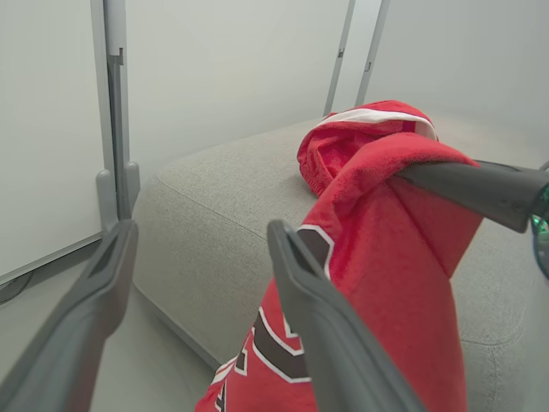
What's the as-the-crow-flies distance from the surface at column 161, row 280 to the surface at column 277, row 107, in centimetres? 88 cm.
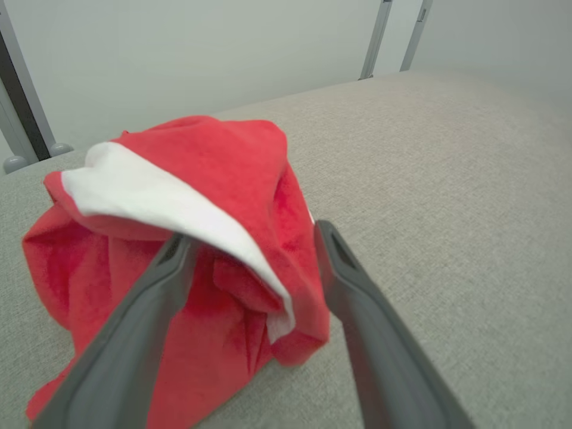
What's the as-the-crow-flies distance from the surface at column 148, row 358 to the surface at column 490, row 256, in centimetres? 27 cm.
